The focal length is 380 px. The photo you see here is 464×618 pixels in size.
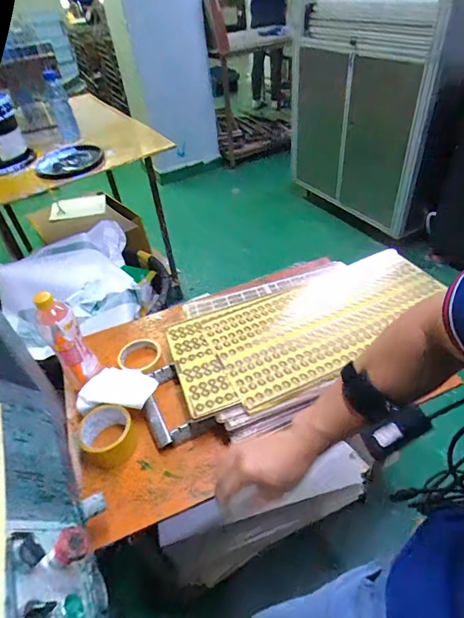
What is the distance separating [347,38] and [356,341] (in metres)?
1.970

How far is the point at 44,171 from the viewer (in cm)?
121.3

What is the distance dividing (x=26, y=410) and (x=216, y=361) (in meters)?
0.329

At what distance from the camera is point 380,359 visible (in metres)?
0.419

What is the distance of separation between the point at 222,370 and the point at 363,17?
1925mm

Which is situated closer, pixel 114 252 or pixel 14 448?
pixel 14 448

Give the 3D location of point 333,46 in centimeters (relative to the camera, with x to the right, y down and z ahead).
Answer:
(56.9, -147.2, 214.0)

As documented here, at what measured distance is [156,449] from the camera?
674 millimetres

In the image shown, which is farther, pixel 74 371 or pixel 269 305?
pixel 269 305

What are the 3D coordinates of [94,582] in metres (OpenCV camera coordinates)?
(-0.169, 0.336, 0.469)

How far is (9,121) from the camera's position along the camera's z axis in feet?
3.922

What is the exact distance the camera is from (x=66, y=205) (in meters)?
2.159

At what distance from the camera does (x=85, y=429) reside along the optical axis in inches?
26.42

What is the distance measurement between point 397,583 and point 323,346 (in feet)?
1.343

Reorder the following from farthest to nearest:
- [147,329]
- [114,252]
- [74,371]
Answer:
[114,252] → [147,329] → [74,371]

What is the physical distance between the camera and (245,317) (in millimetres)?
824

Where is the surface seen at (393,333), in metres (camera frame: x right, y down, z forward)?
(0.176, 0.027, 0.414)

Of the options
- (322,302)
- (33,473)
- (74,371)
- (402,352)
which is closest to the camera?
(402,352)

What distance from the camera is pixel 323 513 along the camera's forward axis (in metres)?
1.098

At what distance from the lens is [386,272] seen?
87.4cm

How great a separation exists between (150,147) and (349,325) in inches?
42.35

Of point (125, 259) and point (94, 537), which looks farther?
point (125, 259)

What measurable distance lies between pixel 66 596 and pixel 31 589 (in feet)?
0.131
